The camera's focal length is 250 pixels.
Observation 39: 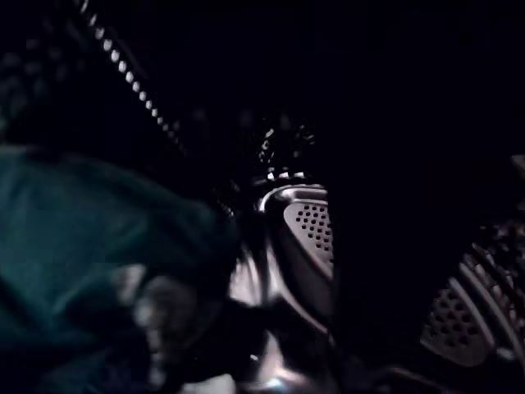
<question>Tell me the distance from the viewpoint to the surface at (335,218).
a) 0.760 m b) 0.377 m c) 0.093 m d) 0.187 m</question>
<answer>c</answer>
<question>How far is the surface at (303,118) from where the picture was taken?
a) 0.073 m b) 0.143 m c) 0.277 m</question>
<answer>a</answer>
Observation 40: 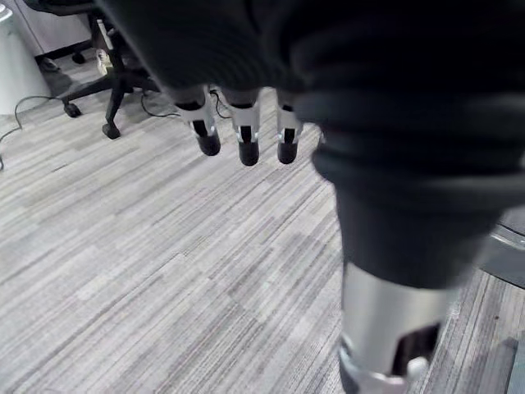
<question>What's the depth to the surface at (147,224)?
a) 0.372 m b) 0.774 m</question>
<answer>b</answer>
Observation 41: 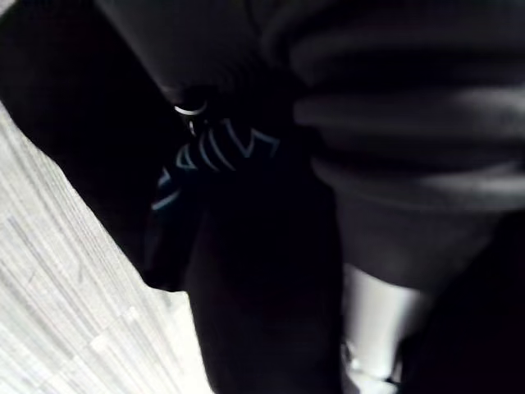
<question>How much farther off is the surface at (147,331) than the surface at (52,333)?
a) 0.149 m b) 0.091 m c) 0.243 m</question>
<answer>c</answer>
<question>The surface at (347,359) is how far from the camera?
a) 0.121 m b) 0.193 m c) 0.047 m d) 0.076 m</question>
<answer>d</answer>
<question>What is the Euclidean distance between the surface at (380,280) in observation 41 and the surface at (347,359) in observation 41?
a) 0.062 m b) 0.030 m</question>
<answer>b</answer>
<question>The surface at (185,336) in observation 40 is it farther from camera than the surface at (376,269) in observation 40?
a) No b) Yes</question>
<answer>b</answer>
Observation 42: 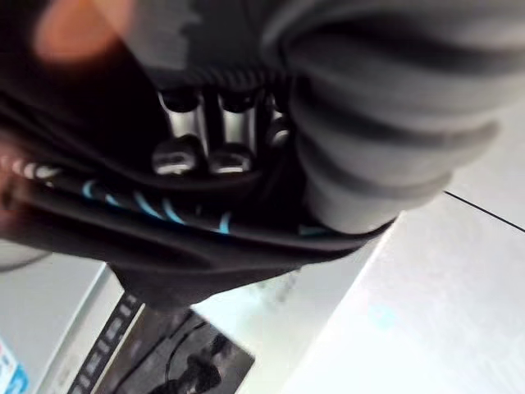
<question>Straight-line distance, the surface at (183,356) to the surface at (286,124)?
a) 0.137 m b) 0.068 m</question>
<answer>a</answer>
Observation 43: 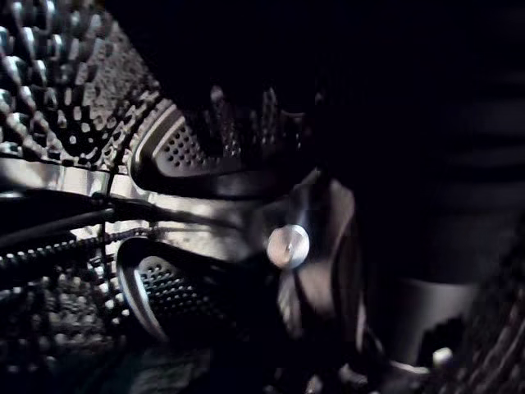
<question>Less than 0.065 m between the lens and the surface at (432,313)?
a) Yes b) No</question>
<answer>b</answer>
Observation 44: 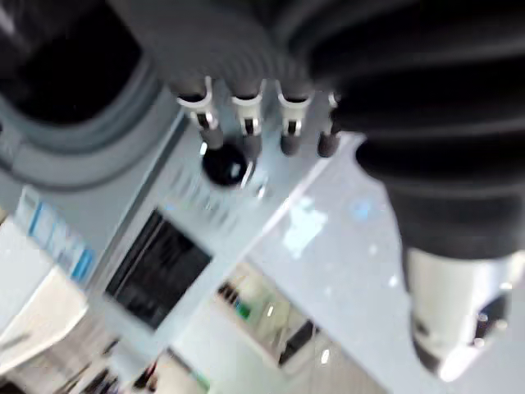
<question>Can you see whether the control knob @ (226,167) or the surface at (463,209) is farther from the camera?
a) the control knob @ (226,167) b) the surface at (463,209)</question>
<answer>a</answer>
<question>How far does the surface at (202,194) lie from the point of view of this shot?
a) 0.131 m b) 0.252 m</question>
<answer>b</answer>
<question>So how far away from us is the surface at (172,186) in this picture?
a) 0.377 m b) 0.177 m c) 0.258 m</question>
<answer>c</answer>
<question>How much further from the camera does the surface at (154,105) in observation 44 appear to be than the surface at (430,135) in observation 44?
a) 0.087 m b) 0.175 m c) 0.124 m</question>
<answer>b</answer>
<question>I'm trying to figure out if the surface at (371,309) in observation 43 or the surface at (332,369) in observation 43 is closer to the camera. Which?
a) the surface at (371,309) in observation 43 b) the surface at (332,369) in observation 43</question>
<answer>a</answer>
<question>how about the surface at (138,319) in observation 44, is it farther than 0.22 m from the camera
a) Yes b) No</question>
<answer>a</answer>
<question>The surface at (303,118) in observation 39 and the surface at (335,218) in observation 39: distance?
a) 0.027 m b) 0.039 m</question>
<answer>b</answer>
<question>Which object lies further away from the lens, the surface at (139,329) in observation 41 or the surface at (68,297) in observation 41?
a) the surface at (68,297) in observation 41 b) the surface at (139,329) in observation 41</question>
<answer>b</answer>
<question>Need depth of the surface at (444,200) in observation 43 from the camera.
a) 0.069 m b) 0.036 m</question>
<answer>a</answer>
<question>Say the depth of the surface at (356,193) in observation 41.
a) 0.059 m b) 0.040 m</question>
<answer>a</answer>
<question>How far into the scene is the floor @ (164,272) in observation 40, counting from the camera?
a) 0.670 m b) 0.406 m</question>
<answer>a</answer>
